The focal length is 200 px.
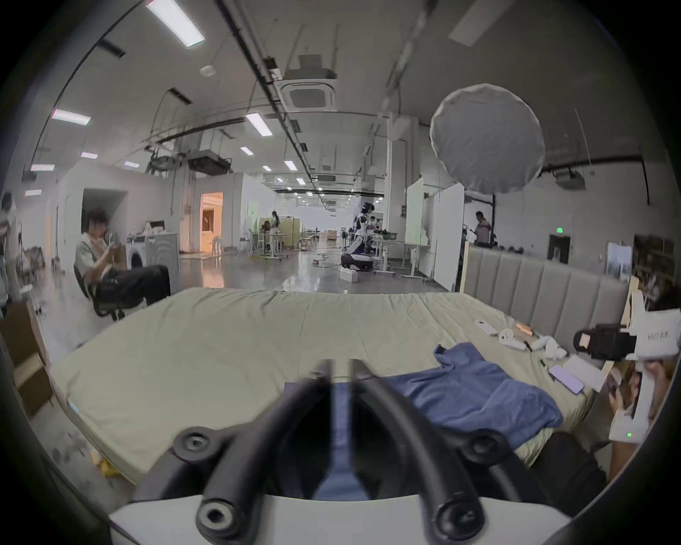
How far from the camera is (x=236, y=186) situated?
6190 mm

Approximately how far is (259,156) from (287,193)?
1.972 metres

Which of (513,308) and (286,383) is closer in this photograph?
(286,383)

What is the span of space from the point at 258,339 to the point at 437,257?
363.0cm

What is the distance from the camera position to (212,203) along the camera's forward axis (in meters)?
6.305

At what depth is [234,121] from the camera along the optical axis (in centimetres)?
364.1

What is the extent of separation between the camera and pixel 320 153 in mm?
7212

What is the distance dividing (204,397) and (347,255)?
4.239m

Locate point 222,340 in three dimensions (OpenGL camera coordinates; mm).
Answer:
(-412, -235, -603)

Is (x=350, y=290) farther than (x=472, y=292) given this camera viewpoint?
Yes

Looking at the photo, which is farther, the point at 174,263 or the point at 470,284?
the point at 174,263

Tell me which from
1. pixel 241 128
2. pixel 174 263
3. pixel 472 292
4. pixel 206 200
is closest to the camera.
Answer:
pixel 472 292

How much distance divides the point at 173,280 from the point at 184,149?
622.3cm

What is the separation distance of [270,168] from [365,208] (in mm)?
5070

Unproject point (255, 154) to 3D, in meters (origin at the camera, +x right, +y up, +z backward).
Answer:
(-3.280, 4.594, -6.502)

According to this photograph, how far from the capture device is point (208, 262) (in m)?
4.737

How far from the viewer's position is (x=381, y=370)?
0.530 meters

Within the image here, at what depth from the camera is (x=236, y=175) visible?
20.110ft

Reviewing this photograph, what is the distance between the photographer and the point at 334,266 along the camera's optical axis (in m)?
4.986

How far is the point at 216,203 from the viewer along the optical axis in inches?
249.11

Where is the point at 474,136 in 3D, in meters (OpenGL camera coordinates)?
(0.891, 0.917, -0.948)

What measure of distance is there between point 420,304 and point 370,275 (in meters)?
3.056

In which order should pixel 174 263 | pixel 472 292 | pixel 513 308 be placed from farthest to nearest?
pixel 174 263
pixel 472 292
pixel 513 308
